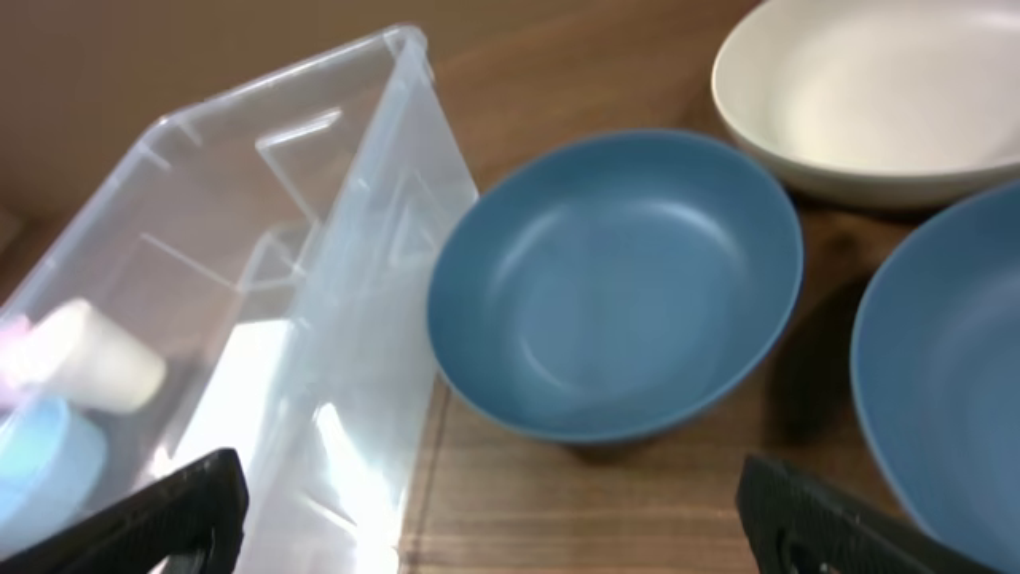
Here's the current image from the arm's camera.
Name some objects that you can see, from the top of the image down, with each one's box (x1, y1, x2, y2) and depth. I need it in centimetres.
- white bowl: [712, 0, 1020, 209], 31.9 cm
- clear plastic bin: [0, 27, 477, 572], 50.1 cm
- blue bowl: [427, 131, 803, 443], 31.7 cm
- blue bowl: [851, 183, 1020, 571], 22.6 cm
- white cup: [3, 298, 166, 413], 37.5 cm
- light blue cup: [0, 397, 107, 558], 37.5 cm

